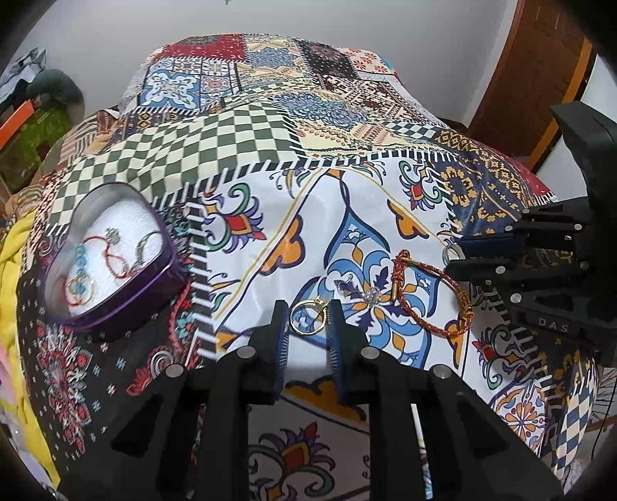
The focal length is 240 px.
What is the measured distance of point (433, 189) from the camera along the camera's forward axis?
0.578ft

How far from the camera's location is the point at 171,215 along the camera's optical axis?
146mm

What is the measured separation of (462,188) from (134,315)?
27.0cm

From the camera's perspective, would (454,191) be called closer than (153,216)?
No

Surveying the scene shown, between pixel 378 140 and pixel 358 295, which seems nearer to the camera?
pixel 358 295

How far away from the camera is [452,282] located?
0.150 meters

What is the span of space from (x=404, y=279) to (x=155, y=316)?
0.512ft

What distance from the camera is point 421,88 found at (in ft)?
4.480

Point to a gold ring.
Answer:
(308, 316)

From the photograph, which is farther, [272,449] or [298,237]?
[298,237]

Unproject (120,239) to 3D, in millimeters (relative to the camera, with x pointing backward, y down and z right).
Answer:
(-110, -6, -115)

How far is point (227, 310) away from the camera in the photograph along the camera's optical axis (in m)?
0.118

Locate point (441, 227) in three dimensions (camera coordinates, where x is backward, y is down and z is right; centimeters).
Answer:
(-16.9, -1.7, 10.6)

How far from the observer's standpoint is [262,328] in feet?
0.313

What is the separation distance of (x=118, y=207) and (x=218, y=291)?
0.314ft

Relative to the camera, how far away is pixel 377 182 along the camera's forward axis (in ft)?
0.518

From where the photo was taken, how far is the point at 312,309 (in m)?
0.127

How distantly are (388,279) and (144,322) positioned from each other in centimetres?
15.2
